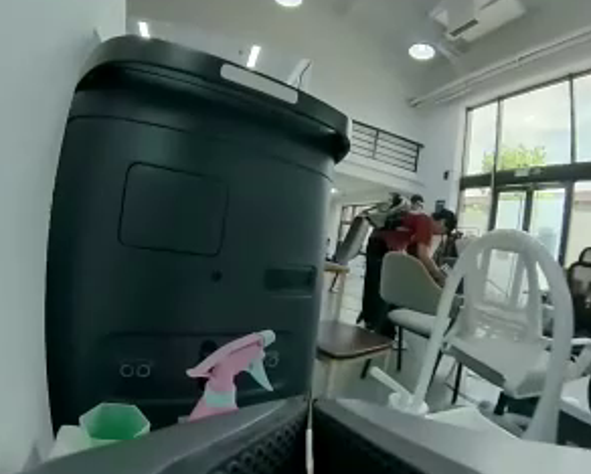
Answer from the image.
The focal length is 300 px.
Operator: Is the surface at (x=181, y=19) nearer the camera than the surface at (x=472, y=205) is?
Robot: Yes
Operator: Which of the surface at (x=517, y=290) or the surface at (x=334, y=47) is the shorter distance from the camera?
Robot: The surface at (x=517, y=290)
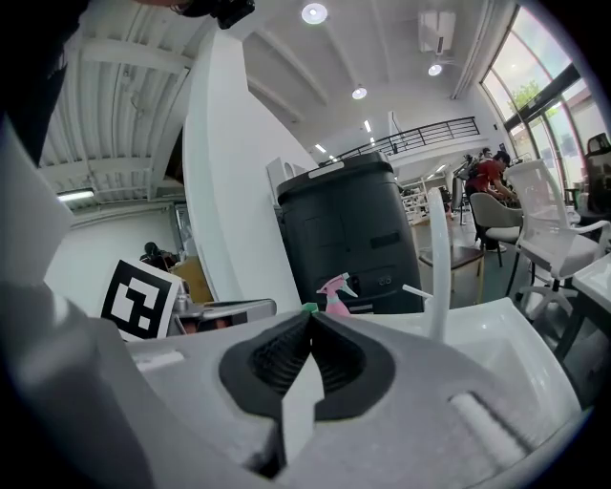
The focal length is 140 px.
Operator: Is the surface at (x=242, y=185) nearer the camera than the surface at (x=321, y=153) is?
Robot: Yes
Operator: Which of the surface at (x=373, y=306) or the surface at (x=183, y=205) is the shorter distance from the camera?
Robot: The surface at (x=373, y=306)
